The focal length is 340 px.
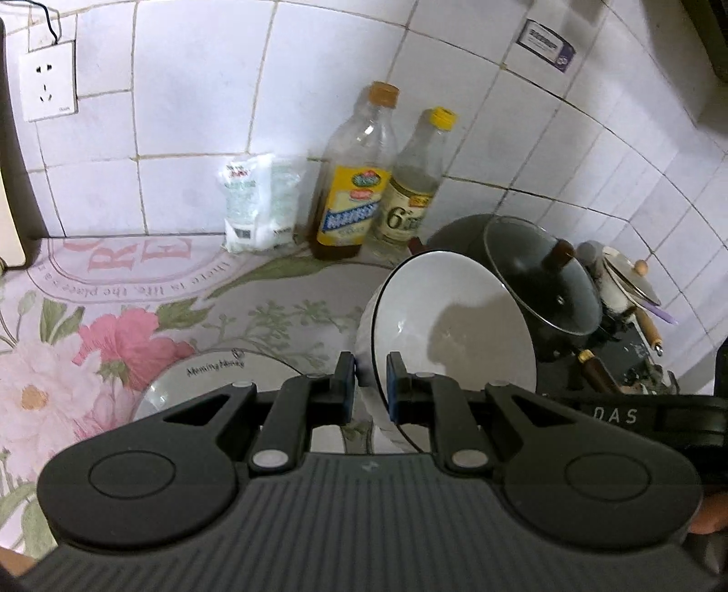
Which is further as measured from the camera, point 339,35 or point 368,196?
point 368,196

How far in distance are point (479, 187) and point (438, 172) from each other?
0.480 ft

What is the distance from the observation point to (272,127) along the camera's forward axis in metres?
0.374

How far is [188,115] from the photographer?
0.323 m

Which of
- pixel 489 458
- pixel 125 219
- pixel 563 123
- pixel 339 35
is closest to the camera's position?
pixel 489 458

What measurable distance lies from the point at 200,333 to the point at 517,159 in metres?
0.551

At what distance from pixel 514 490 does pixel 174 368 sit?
0.324m

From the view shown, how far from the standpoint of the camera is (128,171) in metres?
0.345

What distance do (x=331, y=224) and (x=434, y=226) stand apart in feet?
0.753

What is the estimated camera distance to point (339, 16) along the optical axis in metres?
0.282

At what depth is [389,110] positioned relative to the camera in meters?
0.359

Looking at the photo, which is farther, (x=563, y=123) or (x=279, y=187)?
(x=563, y=123)

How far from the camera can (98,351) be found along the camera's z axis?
0.990 feet

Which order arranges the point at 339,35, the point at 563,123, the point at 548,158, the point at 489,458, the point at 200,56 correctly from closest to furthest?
the point at 489,458
the point at 200,56
the point at 339,35
the point at 563,123
the point at 548,158

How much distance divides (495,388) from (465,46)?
42.0 cm

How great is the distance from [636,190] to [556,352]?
640 millimetres

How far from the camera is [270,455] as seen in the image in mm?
61

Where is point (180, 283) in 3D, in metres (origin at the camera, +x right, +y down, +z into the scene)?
(-0.246, -0.001, 0.397)

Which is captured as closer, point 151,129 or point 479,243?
point 151,129

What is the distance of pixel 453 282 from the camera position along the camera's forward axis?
0.197 m

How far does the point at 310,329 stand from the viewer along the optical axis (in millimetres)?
417

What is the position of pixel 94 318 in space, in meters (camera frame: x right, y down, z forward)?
(-0.341, 0.043, 0.322)

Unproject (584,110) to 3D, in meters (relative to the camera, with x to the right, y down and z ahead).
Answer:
(0.379, -0.304, 0.456)
